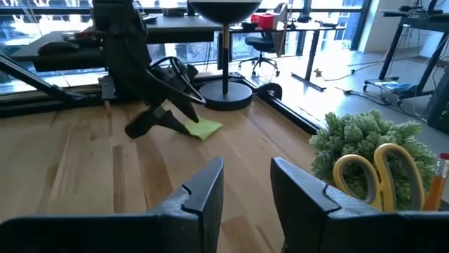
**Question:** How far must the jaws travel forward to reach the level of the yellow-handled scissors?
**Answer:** 7.4 cm

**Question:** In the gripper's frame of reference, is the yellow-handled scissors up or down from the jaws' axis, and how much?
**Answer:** Down: 8.2 cm

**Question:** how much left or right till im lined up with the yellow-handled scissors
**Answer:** Right: 13.0 cm

